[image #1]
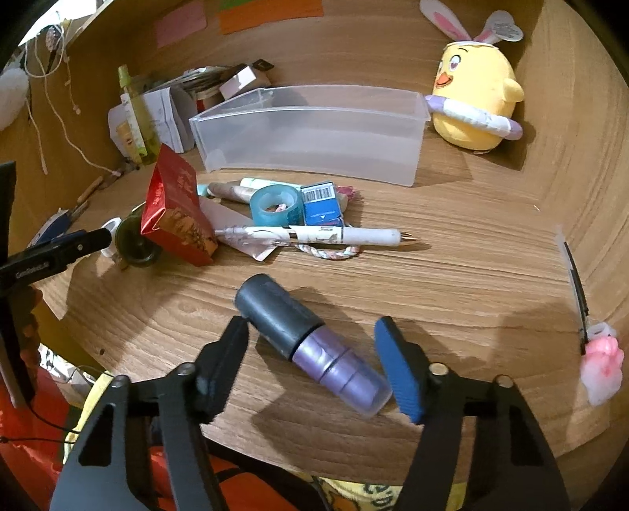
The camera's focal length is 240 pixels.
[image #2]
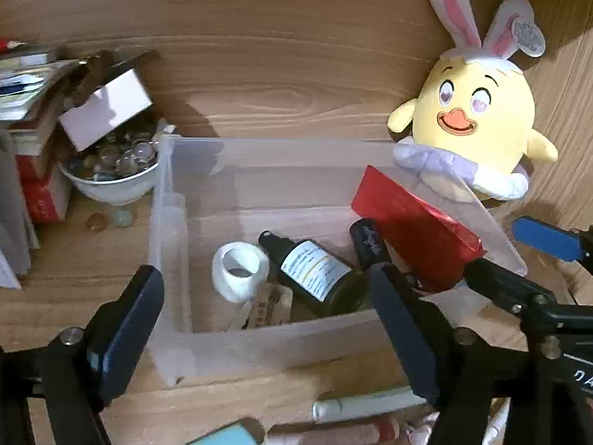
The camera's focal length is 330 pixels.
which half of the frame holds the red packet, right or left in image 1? left
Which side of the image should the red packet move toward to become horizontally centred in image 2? left
